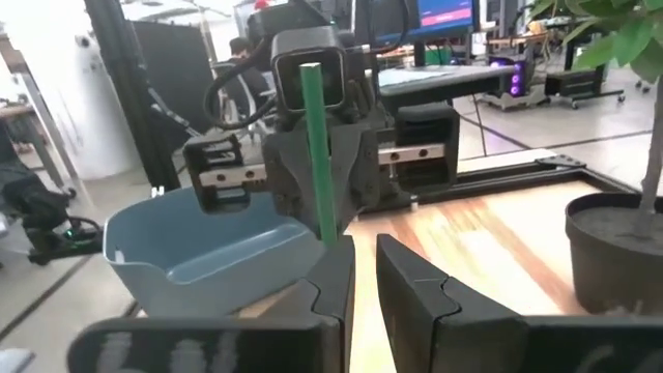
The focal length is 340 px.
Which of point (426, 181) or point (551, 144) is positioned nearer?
point (426, 181)

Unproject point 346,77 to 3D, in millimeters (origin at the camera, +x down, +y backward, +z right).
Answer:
(-73, -220, 9)

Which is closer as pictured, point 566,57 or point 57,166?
point 57,166

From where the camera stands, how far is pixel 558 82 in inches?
163.71

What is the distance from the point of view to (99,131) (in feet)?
12.274

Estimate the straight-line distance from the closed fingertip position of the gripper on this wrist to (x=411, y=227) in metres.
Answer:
0.452

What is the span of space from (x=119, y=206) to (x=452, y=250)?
11.078 feet

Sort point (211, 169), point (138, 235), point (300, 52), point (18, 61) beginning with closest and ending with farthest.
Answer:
point (300, 52) → point (211, 169) → point (138, 235) → point (18, 61)

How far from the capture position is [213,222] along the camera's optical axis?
1.725 ft

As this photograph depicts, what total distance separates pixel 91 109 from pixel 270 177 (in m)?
4.403

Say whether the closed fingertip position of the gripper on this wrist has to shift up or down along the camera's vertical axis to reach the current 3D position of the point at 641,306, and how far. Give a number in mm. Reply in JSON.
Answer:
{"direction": "down", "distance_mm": 88}

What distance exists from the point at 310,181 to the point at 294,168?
0.046ft

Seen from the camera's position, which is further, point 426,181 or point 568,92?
point 568,92

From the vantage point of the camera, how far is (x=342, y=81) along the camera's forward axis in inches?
8.67

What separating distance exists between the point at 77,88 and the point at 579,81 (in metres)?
5.808

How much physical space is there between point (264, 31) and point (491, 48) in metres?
5.535

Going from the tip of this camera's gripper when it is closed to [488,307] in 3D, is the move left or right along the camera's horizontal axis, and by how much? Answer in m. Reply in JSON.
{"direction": "right", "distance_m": 0.018}

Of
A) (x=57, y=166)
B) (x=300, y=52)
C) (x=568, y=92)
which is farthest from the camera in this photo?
(x=568, y=92)

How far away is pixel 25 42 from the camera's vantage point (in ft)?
11.036

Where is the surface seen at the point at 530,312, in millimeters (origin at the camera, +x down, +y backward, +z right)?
(132, -354, 211)

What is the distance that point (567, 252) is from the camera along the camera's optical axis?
434 mm

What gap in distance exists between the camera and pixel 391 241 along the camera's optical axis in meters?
0.098

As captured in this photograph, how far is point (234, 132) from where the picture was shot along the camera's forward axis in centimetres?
22.5

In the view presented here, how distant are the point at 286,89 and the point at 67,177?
4.643 metres

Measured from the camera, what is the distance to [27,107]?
3413mm

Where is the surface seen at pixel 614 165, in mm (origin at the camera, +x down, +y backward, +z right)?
(-184, -2644, 2247)

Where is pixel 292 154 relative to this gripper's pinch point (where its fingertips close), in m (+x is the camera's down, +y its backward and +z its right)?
(-0.039, -0.095, -0.035)
